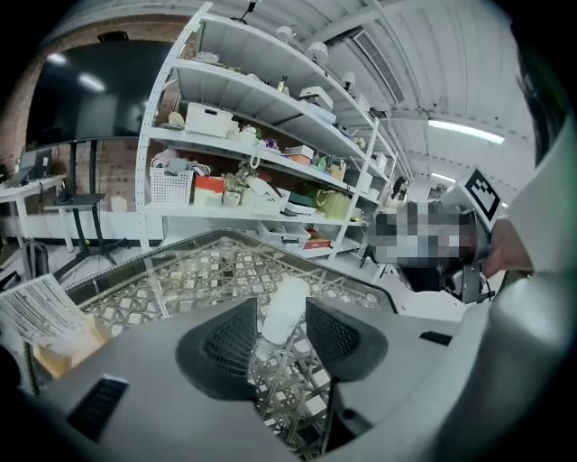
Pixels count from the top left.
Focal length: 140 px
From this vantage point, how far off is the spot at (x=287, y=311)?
15.2 cm
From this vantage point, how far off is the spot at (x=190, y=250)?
32.5 cm
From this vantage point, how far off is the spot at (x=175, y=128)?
47.6 cm
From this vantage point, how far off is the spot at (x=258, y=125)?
118.5 cm
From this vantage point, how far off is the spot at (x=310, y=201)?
126.2 cm
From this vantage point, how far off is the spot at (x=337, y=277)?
38.6 cm
